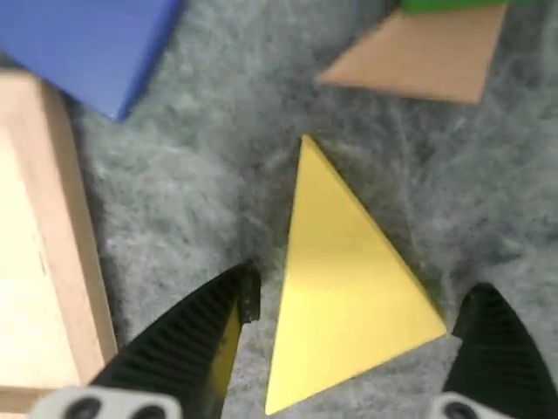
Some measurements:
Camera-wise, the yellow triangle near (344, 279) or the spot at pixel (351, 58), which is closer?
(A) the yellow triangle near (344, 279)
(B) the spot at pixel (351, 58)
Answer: B
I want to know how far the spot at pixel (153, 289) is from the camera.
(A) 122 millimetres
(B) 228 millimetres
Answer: A
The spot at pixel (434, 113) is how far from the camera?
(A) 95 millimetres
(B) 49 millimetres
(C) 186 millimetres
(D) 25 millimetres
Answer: A
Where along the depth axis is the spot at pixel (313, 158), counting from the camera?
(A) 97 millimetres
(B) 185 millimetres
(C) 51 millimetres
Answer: A
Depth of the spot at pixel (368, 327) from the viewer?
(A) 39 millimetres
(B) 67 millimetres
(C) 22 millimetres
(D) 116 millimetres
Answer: D
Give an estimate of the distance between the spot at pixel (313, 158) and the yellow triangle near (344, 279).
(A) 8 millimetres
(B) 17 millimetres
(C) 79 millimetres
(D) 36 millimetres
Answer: D
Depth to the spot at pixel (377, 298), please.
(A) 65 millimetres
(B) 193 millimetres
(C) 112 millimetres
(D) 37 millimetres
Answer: C
